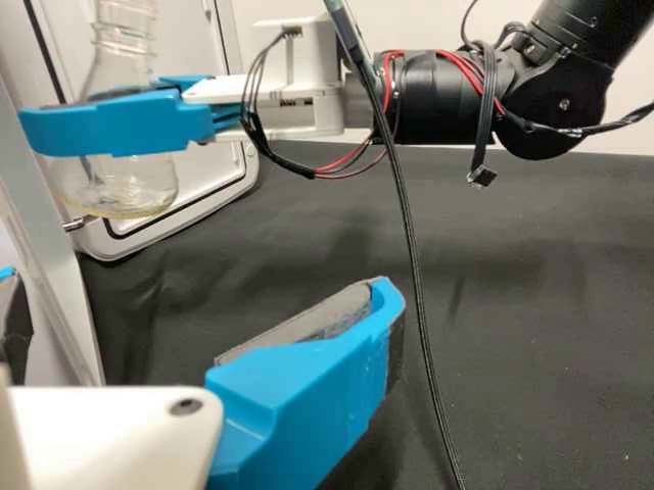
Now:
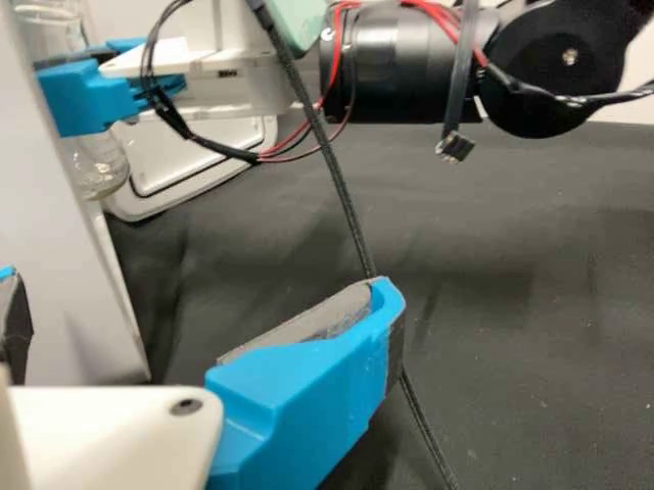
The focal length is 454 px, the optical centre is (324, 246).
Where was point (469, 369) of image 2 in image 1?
[445, 418]
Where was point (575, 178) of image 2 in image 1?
[553, 211]
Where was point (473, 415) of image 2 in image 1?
[448, 471]
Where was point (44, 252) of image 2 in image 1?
out of view
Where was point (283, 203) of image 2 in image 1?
[263, 240]
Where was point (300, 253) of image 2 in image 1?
[278, 293]
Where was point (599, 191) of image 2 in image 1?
[576, 224]
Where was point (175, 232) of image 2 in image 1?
[151, 272]
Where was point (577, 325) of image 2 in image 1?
[554, 368]
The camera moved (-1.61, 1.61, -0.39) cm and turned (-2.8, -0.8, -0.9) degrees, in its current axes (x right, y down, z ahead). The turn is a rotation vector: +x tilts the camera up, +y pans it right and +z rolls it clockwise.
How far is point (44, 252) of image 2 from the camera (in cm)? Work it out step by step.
Match in image 1: out of view, so can't triangulate
Depth ≈ 22.0 cm
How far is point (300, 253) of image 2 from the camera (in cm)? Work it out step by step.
Match in image 1: (278, 293)
Lens distortion: small
Without the rotation = (278, 293) rotated by (2.8, 0.8, 0.9) degrees = (284, 270)
Disparity in y = 270 − 253 = 17 px
Pixels from centre = 270 − 246 = 24 px
Depth = (focal length × move down − pixels from centre × move ahead) ÷ disparity = (454 × 1.61 − 24 × (-0.39)) ÷ 17 = (730.94 − (-9.36)) ÷ 17 = 740.3 ÷ 17 = 43.5 cm
